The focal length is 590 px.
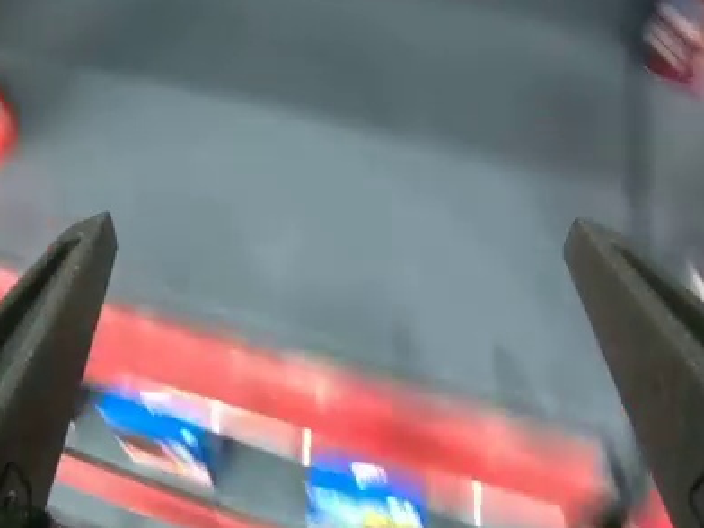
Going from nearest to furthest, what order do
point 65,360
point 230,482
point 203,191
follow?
point 65,360 < point 203,191 < point 230,482

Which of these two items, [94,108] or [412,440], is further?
[94,108]

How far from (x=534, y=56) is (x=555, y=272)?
17.1 centimetres

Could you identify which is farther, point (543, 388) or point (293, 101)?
point (293, 101)

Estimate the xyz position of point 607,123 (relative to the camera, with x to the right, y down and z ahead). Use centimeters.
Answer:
(14.3, -8.0, 34.2)

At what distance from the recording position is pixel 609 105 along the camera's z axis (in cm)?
35.2

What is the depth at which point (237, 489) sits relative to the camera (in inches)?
22.93

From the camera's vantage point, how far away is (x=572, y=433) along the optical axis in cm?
22.8

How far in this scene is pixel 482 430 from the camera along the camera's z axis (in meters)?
0.228

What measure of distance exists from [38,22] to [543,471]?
1.283ft

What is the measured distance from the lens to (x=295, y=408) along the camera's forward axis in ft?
0.782

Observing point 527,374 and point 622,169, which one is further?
point 622,169

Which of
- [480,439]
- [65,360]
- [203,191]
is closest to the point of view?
[65,360]

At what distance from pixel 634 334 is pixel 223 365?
0.552 ft

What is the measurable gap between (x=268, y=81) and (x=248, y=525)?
43.1cm

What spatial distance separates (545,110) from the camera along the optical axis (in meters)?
0.345

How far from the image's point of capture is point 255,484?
0.587m

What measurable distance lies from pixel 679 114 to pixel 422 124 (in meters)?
0.150

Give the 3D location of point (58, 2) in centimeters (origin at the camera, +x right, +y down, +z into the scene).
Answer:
(-20.1, -17.9, 38.0)

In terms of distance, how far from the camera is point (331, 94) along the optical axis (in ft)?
1.119

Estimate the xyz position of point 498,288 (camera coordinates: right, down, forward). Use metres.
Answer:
(0.064, 0.011, 0.266)

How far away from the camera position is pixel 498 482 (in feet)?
0.768

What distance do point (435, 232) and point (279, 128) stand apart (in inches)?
4.20
